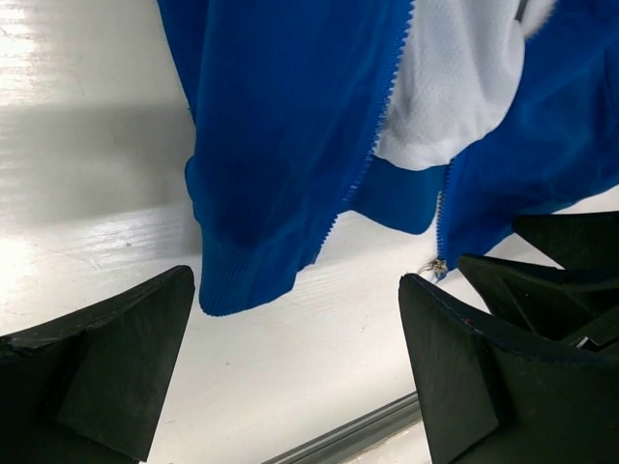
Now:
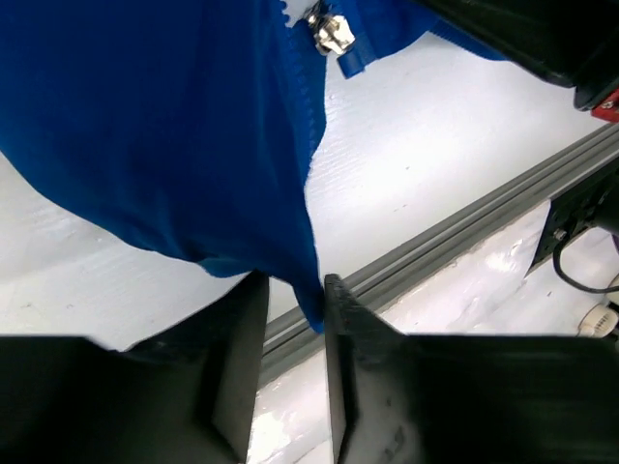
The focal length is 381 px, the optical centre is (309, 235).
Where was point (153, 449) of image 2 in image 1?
on the gripper
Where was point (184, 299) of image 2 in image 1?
[257, 424]
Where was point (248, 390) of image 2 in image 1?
on the gripper
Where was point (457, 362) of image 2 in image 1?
on the gripper
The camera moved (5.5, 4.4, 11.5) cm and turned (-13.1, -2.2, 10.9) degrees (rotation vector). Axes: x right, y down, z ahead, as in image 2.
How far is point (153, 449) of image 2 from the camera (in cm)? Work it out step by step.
In image 1: it moves with the camera, so can't triangulate
Depth by eye: about 5.1 cm
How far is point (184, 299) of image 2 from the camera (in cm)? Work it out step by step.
In image 1: (257, 424)
Lens distortion: small
With the camera's turn undone = (257, 424) rotated by (13.1, 2.2, -10.9) degrees = (301, 329)
Parallax in x = 301 - 184 = 117 px
Pixels from centre = 301 - 309 = -8 px
Depth = (focal length * move right - pixels from centre * move ahead) / parallax = (381 * 5.5 - (-8) * 11.5) / 117 = (2095.5 - (-92)) / 117 = 2187.5 / 117 = 18.7 cm
